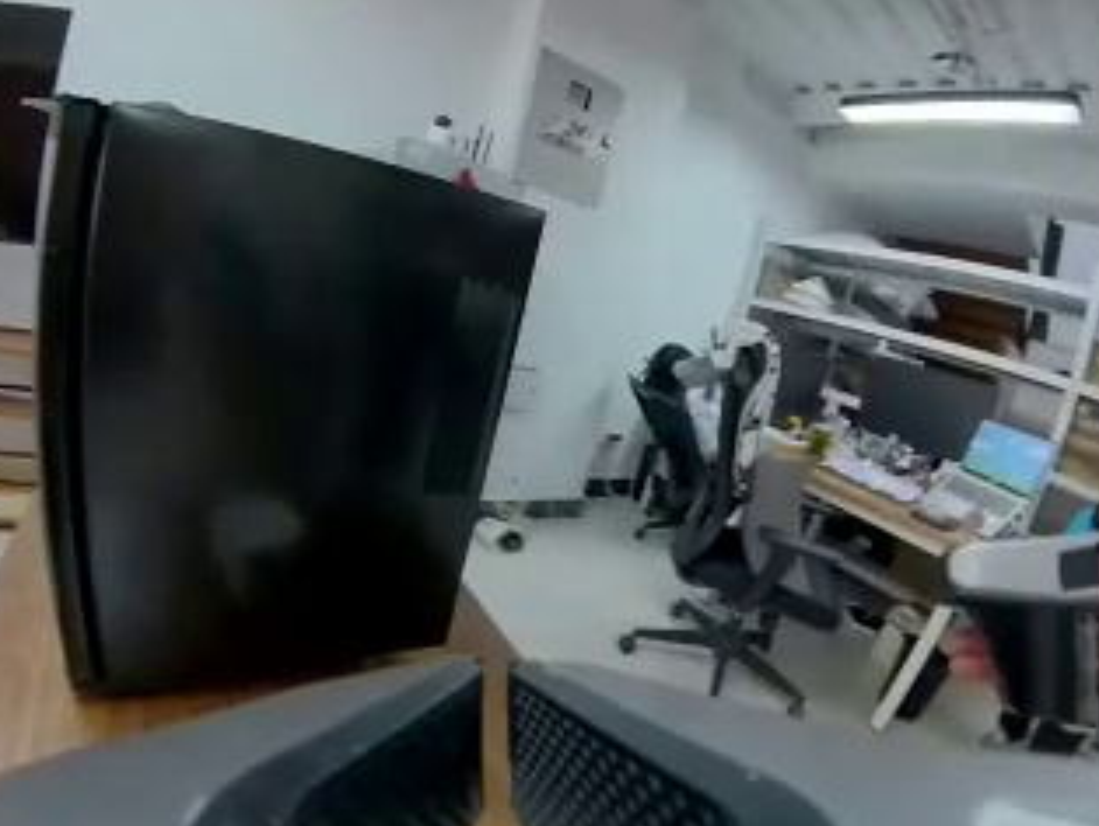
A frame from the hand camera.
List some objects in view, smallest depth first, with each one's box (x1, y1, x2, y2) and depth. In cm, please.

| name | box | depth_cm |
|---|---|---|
| black monitor | [38, 98, 542, 693] | 37.0 |
| black office chair | [620, 350, 882, 714] | 157.3 |
| wooden desk | [805, 466, 973, 732] | 183.3 |
| black monitor | [858, 357, 1001, 462] | 194.1 |
| black office chair | [630, 371, 707, 539] | 243.6 |
| black monitor | [774, 332, 833, 424] | 317.1 |

